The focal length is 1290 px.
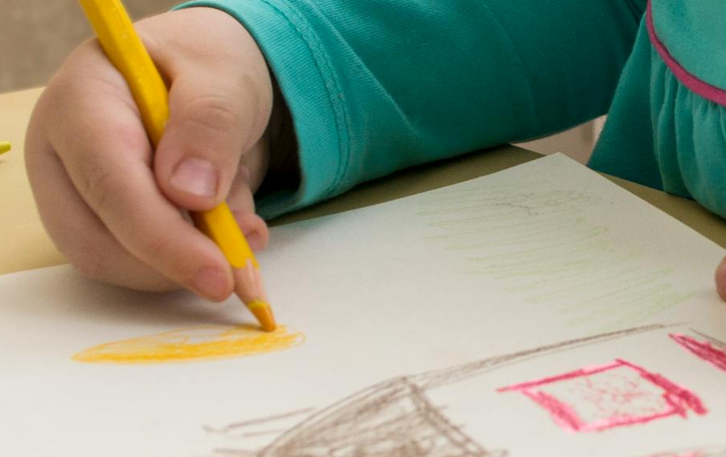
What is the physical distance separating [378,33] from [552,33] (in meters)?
0.09

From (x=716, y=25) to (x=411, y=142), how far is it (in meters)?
0.12

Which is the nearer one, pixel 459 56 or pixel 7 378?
pixel 7 378

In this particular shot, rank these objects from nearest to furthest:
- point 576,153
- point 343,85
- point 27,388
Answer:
1. point 27,388
2. point 343,85
3. point 576,153

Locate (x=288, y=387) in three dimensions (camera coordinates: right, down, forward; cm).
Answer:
(-2, 4, 33)

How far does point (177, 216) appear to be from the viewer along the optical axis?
1.26 feet

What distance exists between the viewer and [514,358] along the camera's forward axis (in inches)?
13.1

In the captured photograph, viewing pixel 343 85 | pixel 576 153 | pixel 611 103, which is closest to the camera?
pixel 343 85

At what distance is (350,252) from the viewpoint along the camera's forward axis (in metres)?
0.42

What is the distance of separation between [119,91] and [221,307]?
0.07m

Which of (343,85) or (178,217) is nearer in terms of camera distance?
(178,217)

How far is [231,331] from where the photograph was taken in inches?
14.6

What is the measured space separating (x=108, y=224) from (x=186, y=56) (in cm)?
7

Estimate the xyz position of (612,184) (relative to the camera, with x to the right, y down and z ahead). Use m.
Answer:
(0.09, -0.02, 0.45)

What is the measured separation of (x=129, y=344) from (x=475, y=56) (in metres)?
0.21

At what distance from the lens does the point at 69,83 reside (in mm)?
405

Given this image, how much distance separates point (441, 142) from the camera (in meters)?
0.50

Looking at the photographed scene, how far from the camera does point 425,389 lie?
319 millimetres

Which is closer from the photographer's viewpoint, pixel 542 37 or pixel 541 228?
pixel 541 228

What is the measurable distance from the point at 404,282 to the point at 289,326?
0.04 metres

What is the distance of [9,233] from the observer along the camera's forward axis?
455mm

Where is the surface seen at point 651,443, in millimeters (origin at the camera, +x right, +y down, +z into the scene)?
(65, 49, 288)

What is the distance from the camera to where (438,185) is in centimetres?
48
